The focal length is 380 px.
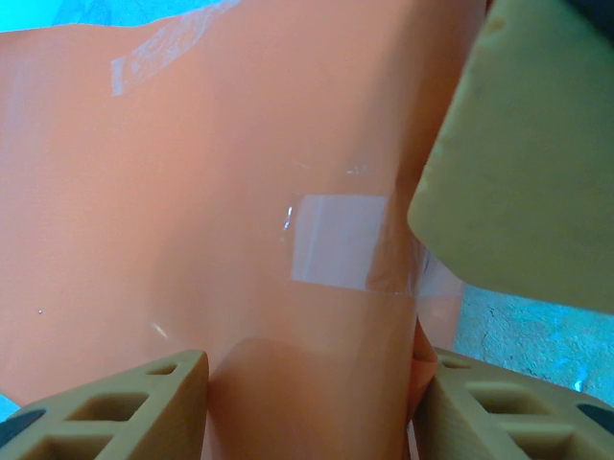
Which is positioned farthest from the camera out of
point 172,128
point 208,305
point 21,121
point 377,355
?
point 21,121

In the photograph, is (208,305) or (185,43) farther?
(185,43)

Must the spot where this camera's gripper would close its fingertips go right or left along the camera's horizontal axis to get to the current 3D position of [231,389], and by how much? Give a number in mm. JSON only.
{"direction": "left", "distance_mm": 17}

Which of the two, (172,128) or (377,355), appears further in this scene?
(172,128)

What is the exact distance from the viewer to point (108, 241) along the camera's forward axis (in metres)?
0.123

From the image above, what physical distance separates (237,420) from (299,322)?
0.090 ft

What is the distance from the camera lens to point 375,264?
74 millimetres

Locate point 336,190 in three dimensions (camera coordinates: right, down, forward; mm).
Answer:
(7, -8, 82)

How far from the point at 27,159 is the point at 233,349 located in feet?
0.399

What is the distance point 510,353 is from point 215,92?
0.411ft

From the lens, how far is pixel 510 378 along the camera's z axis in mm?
72

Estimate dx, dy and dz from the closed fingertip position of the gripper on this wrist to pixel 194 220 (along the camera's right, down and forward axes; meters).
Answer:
(-0.032, -0.036, 0.012)

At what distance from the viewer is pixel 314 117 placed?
3.55 inches

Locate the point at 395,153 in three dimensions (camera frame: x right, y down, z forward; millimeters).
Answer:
(19, -15, 77)

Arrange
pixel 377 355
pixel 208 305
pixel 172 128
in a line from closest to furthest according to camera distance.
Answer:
pixel 377 355, pixel 208 305, pixel 172 128

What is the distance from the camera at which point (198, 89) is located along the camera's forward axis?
116mm

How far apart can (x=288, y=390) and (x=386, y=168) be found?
51mm

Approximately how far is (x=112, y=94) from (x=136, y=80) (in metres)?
0.012

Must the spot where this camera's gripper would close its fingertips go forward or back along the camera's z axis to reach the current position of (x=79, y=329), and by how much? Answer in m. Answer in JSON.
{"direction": "forward", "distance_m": 0.029}

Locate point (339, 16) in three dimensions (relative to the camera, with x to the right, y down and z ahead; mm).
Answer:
(9, -53, 93)

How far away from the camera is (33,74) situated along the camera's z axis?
6.03 inches

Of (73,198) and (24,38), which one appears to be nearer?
(73,198)

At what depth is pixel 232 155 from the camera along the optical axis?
0.335 feet

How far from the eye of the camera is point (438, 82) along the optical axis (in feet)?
0.260

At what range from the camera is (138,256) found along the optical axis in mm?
115

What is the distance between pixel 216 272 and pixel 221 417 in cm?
3.5

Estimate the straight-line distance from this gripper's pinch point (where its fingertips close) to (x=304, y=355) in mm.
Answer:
19
